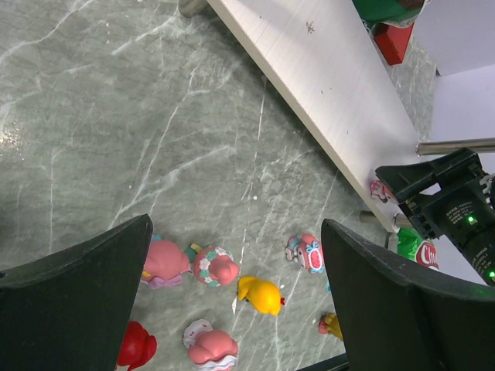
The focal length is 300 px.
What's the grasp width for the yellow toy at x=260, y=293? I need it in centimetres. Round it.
I'd say 3 centimetres.
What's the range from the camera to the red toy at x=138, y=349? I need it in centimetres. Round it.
That's 26 centimetres.
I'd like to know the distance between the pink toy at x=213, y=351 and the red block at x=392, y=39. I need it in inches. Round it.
Close to 25 inches.
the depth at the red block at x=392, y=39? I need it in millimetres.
That's 586 millimetres.
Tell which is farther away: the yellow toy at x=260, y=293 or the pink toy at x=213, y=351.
The yellow toy is deeper.
